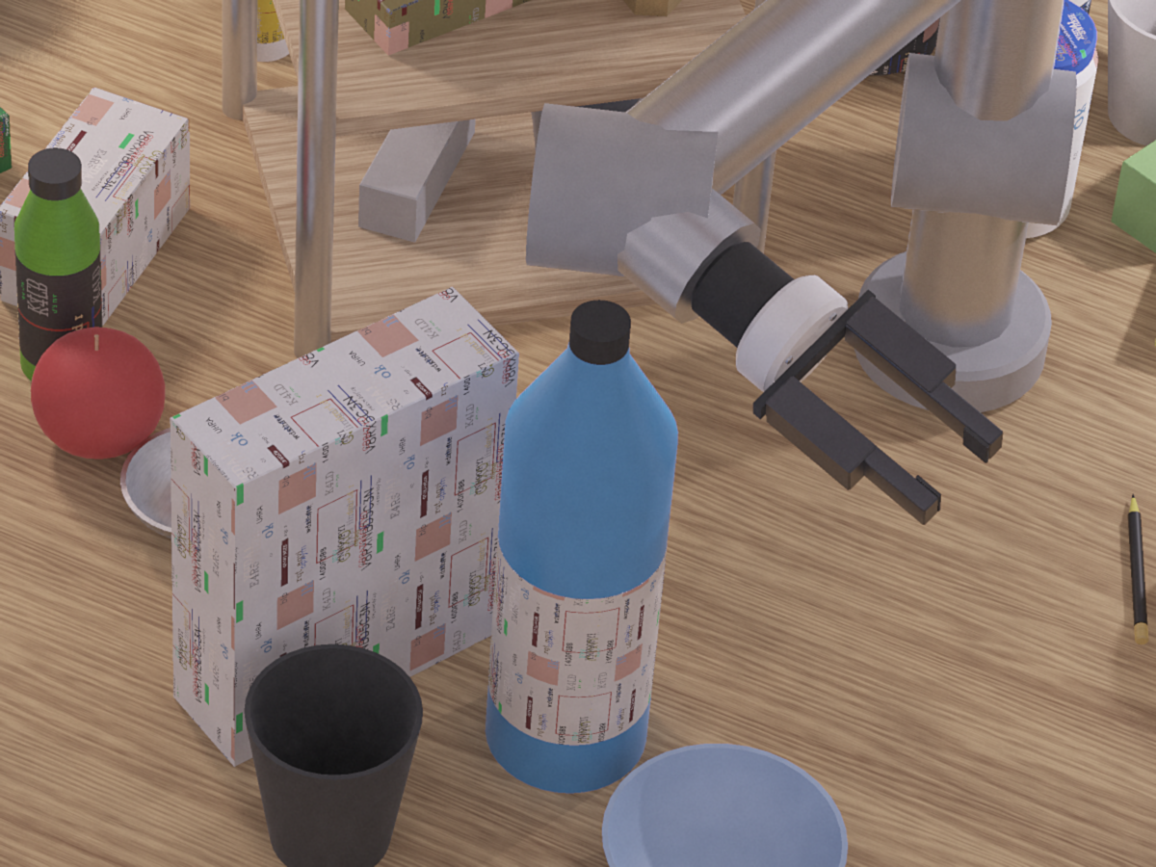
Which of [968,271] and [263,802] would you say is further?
[968,271]

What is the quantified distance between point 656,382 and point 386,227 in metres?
0.193

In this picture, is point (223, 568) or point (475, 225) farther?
point (475, 225)

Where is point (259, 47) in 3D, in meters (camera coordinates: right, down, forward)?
(-0.199, -0.242, 2.759)

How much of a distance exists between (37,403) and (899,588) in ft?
1.633

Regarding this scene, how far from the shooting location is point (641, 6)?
253.7cm

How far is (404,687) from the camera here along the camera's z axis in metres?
2.286

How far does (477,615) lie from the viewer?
241.8 cm

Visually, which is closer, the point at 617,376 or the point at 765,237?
the point at 617,376

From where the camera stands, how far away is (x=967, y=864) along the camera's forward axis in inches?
92.36

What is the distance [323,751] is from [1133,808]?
0.439 metres

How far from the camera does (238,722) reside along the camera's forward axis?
2340 mm

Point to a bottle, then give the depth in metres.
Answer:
(55, 256), 2.479 metres

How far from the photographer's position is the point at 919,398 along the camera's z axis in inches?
91.25

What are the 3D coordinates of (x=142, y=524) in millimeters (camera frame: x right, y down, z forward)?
(-246, 51, 2484)

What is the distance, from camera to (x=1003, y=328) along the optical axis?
2580 millimetres

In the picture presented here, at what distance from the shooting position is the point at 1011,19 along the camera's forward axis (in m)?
2.427

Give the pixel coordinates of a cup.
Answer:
[332, 735]

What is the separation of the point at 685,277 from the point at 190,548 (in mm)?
296
